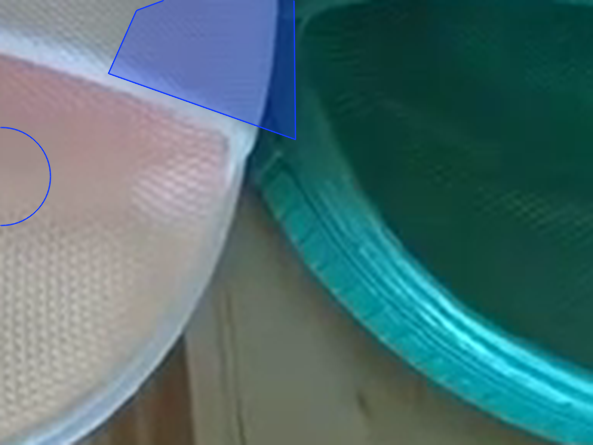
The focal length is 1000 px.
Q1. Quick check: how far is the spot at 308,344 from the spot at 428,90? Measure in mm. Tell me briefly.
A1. Close to 47 millimeters.

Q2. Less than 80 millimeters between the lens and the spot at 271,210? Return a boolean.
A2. false

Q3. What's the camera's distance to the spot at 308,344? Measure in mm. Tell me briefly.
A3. About 169 millimeters from the camera.

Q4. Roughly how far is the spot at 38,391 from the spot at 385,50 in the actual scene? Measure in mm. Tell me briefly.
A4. The distance is about 88 millimeters.

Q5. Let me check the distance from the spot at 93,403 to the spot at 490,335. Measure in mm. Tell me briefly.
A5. Approximately 64 millimeters.

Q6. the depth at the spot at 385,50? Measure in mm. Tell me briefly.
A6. It's about 174 millimeters away.

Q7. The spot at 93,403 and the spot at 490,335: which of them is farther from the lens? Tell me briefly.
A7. I'd go with the spot at 490,335.

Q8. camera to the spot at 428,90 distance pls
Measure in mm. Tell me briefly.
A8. Somewhere near 176 millimeters.

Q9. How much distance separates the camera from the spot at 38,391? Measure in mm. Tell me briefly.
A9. Around 116 millimeters.

